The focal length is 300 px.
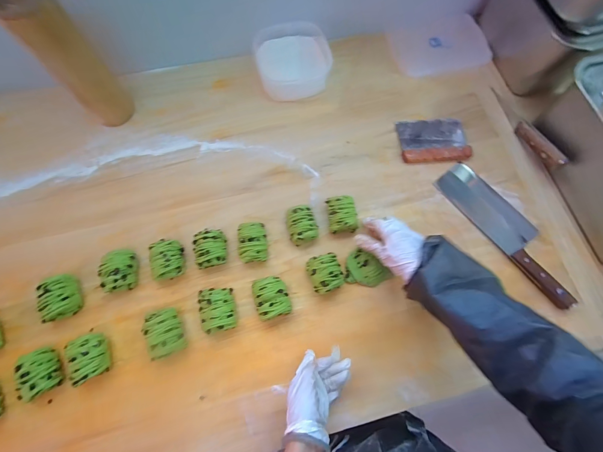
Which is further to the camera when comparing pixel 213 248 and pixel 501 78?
pixel 501 78

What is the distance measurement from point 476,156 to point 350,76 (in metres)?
0.331

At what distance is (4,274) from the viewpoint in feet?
1.805

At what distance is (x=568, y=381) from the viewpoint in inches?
11.84

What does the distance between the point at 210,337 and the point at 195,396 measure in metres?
0.093

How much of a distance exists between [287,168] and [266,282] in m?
0.244

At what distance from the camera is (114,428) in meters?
0.492

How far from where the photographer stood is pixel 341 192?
605 millimetres

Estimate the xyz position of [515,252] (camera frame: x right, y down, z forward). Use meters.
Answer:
(0.411, 0.051, 0.568)

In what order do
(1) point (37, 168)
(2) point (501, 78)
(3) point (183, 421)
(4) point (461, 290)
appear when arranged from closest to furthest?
(4) point (461, 290) → (3) point (183, 421) → (1) point (37, 168) → (2) point (501, 78)

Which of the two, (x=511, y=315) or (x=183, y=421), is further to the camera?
(x=183, y=421)

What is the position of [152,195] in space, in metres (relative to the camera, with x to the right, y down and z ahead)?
(-0.298, -0.060, 0.589)

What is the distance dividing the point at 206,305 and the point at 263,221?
0.186 meters

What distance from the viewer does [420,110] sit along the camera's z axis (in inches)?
26.19

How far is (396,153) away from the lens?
0.638 meters

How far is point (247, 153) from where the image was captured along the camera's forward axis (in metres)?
0.632

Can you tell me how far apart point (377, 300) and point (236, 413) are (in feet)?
0.986

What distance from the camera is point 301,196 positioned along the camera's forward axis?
60.0 centimetres

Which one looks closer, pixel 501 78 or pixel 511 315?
pixel 511 315

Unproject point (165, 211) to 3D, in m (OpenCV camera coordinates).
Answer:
(-0.268, -0.028, 0.580)

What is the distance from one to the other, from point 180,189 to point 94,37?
31.7 centimetres

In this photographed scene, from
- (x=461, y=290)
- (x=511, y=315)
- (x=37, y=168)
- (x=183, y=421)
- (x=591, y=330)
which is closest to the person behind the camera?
(x=511, y=315)

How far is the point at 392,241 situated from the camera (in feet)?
1.545
